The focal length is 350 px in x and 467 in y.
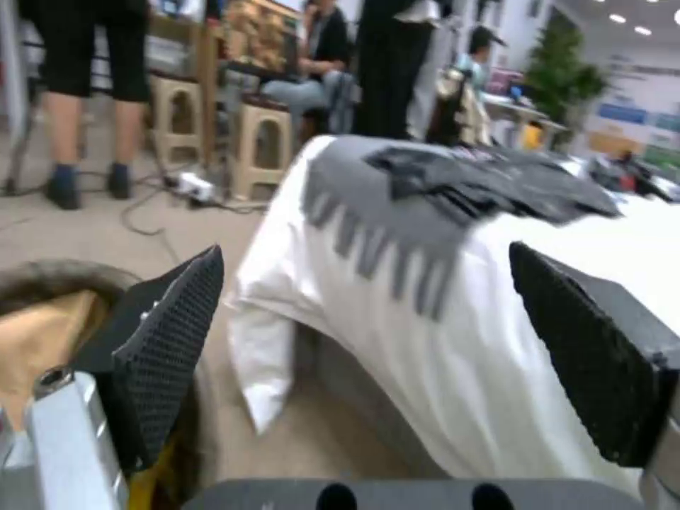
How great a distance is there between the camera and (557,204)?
1.690 ft

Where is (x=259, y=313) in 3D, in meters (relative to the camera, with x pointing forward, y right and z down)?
(0.813, -0.196, 0.104)

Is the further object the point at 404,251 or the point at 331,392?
the point at 331,392

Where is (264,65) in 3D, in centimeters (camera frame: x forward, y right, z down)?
(222.3, -50.7, -92.2)

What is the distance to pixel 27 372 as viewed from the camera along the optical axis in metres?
0.228

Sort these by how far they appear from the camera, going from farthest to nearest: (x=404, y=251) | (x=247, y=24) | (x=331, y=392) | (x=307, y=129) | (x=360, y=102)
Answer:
(x=307, y=129) → (x=247, y=24) → (x=360, y=102) → (x=331, y=392) → (x=404, y=251)

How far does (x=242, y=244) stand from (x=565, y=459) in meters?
1.424

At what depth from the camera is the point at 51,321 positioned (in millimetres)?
239

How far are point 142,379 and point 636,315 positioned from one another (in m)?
0.116

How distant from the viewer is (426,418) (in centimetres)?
53.7

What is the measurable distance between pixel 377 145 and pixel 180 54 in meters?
2.989

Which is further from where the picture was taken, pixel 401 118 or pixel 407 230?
pixel 401 118

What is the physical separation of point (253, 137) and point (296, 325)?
4.817ft

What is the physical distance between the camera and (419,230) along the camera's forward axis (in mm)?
560

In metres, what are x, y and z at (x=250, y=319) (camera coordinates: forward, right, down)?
(0.810, -0.217, 0.115)

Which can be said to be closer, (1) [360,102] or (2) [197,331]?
(2) [197,331]

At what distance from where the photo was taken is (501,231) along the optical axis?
1.542 ft

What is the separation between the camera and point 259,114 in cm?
208.1

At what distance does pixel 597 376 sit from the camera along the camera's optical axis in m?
0.084

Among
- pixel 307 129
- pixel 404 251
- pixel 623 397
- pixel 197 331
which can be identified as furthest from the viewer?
pixel 307 129

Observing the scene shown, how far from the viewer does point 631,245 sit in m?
0.433

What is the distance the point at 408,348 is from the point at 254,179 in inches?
69.02

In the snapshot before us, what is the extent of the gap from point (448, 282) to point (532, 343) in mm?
131
